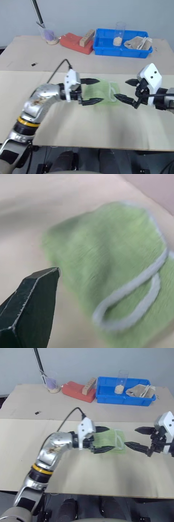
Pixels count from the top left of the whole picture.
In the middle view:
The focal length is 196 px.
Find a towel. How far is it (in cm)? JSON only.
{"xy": [115, 258], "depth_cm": 26.0}
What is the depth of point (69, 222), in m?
0.292
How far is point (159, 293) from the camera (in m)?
0.239
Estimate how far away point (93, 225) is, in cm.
28.8
